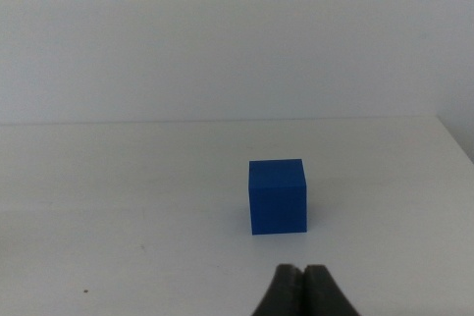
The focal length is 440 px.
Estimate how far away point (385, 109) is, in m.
0.65
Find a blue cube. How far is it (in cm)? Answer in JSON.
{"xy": [277, 185], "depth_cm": 37.9}
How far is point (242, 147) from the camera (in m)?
0.57
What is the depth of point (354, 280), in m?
0.35
